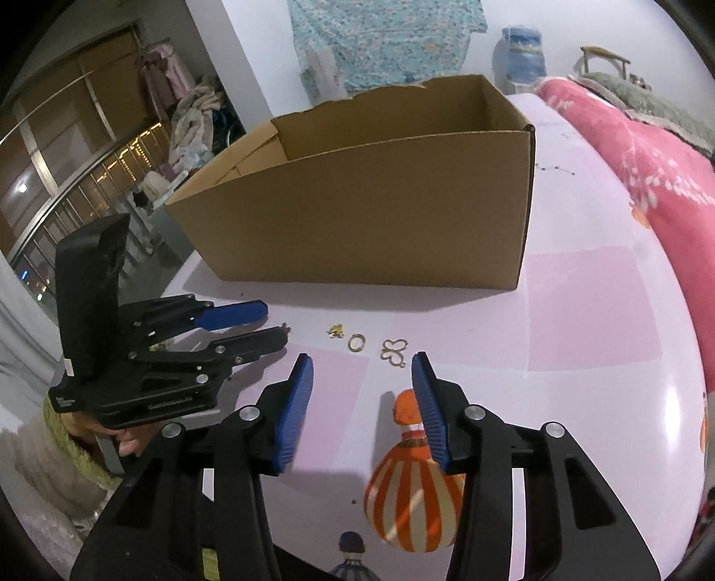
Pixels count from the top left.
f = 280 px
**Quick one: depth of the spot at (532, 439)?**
about 6.5 centimeters

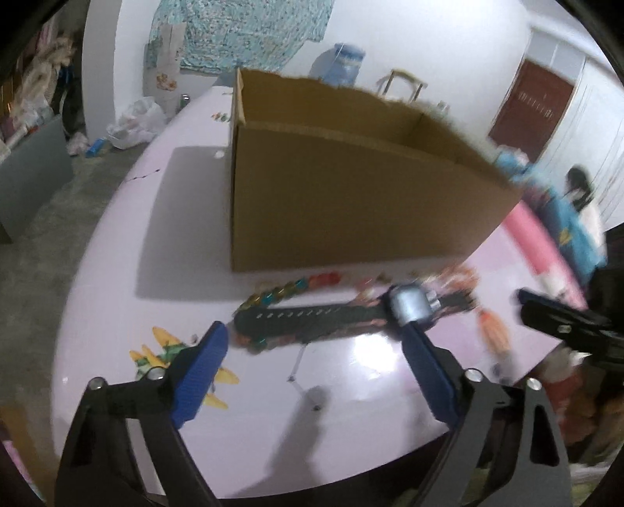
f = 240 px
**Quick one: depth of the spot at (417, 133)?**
about 32.9 centimeters

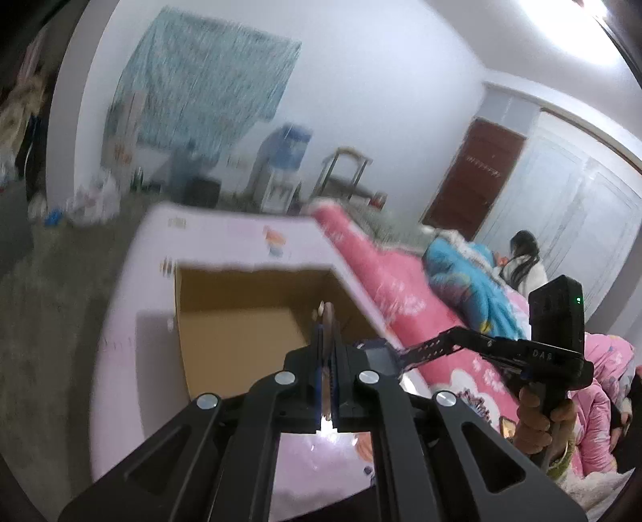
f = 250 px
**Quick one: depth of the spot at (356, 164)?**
about 223.3 centimeters

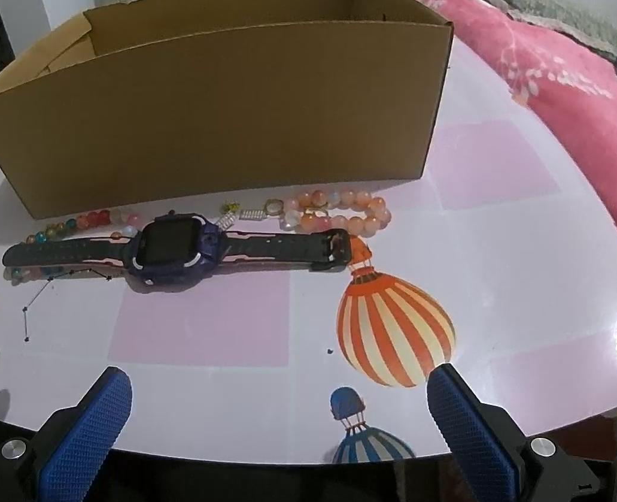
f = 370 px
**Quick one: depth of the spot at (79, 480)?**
about 6.3 centimeters

